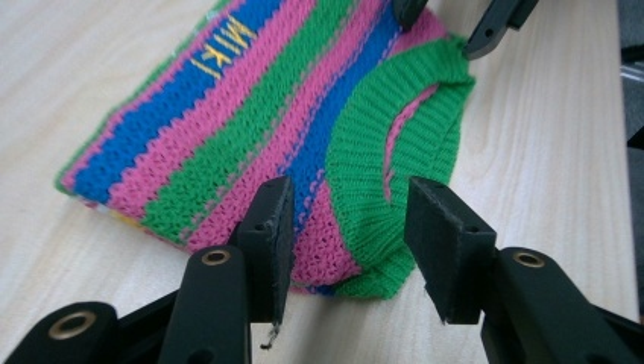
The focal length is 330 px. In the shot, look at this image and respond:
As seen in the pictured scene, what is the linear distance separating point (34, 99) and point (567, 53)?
0.919 ft

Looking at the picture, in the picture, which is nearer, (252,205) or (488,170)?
(252,205)

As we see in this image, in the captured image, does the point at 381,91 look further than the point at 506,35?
No

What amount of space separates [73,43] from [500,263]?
218 mm

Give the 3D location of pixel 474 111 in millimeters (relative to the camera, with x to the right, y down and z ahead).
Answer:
(76, -36, 164)

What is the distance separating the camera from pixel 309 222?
0.10 meters

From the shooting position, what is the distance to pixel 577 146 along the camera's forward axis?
158 mm

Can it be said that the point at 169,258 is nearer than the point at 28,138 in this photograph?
Yes

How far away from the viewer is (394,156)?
5.26 inches

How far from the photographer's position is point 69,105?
0.16 metres

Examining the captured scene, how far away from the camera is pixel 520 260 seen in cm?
6.8

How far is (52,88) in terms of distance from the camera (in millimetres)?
160

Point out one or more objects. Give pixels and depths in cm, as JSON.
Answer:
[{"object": "yellow lettering", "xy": [222, 47], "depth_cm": 14.2}]

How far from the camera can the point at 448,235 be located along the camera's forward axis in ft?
0.24

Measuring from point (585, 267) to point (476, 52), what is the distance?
0.10 m

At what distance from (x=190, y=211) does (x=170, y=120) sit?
33 millimetres

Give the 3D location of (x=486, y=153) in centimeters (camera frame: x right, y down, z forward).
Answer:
(7.7, -1.3, 15.4)

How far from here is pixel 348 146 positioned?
0.419 ft
